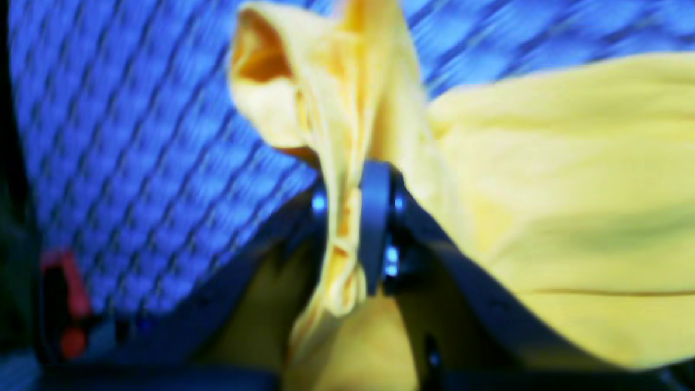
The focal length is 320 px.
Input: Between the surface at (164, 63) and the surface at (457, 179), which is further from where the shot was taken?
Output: The surface at (164, 63).
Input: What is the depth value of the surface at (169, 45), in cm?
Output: 21.5 centimeters.
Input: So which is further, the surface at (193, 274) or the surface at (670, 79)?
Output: The surface at (193, 274).
